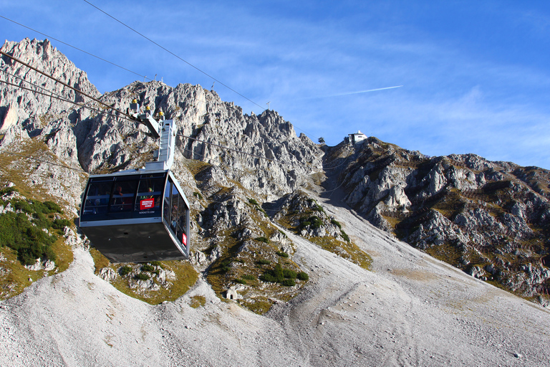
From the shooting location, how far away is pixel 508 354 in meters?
54.7

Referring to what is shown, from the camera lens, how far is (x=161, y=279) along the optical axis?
6931cm

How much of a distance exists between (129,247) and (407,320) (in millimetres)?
56179

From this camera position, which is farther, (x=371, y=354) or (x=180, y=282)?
(x=180, y=282)

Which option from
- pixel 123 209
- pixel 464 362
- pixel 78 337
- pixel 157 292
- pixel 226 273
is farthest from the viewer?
pixel 226 273

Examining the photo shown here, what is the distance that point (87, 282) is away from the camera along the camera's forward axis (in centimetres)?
5769

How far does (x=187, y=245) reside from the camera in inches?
1177

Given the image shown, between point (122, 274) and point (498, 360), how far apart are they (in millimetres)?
65128

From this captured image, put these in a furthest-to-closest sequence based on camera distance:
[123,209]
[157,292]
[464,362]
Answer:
[157,292], [464,362], [123,209]

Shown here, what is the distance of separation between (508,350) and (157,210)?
61039 mm

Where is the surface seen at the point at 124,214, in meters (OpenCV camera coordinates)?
(-10.17, 2.10, 23.64)

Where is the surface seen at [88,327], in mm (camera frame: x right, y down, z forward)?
(-24191, 18619, 45438)

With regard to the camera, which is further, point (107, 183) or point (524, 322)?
point (524, 322)

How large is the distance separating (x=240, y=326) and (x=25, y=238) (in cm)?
4051

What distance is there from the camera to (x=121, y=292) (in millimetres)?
60906

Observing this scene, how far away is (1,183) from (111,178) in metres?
71.9

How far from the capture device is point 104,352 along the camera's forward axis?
41.6 meters

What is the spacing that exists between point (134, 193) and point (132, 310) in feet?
128

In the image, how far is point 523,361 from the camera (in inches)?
2076

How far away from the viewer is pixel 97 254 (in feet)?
234

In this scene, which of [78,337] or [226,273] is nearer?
[78,337]

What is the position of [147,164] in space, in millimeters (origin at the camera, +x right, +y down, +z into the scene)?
(-9472, -1414, 26109)

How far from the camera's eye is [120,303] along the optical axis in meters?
56.2
